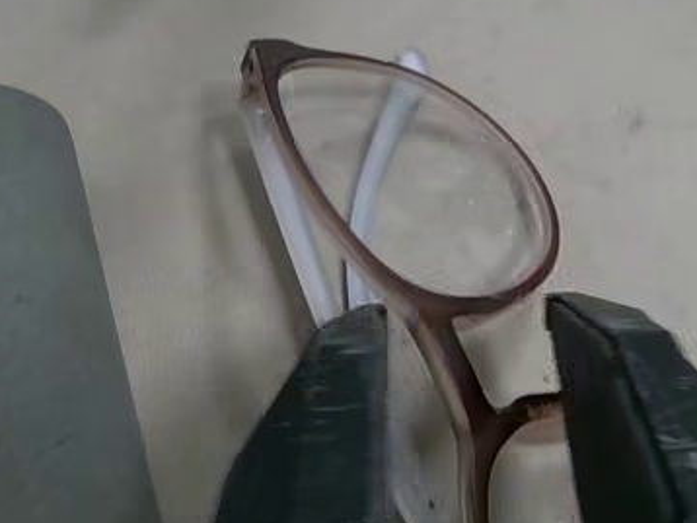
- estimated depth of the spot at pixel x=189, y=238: 5.2 inches.
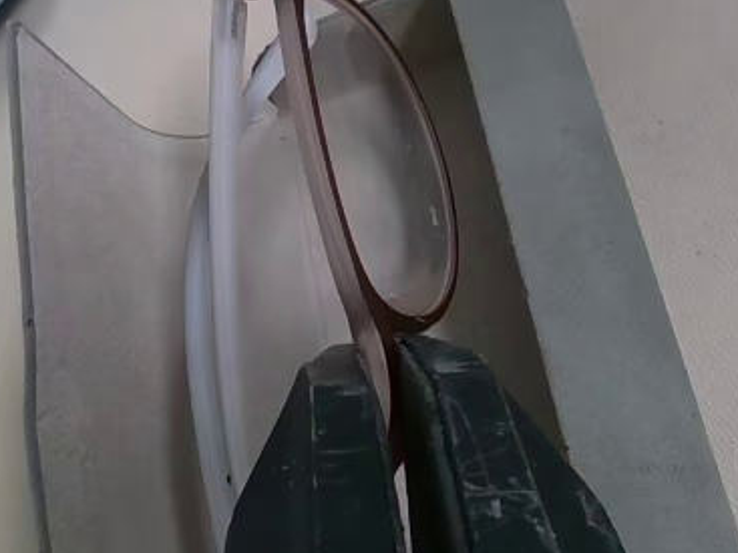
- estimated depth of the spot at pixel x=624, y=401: 4.5 inches.
